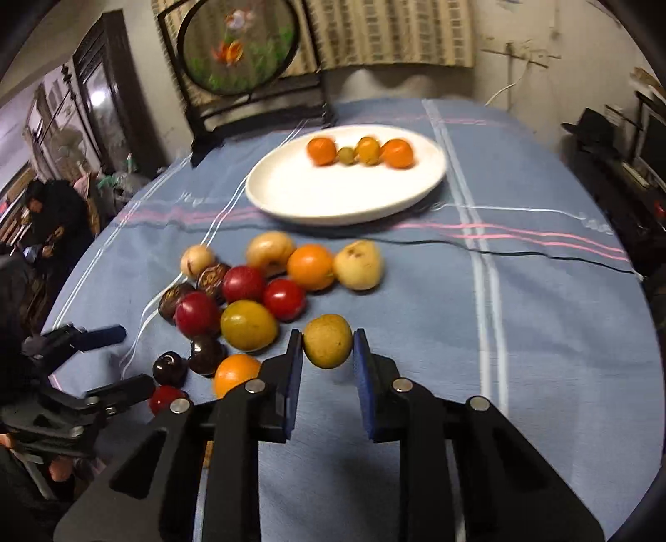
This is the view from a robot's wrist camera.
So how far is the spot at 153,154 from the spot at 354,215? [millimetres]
1733
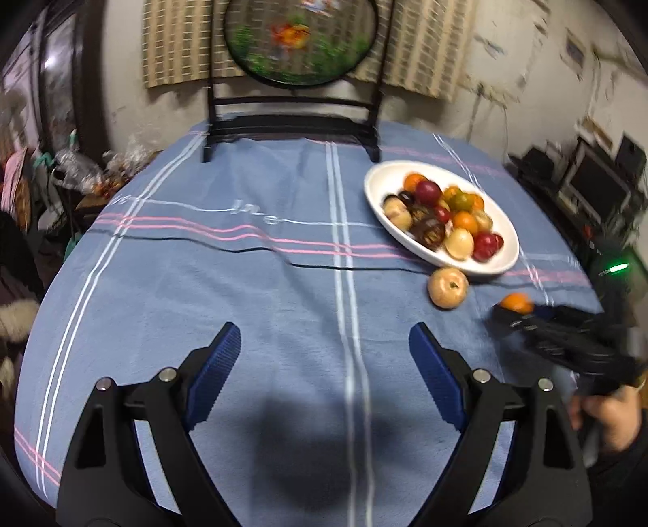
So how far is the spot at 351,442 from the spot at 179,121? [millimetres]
1386
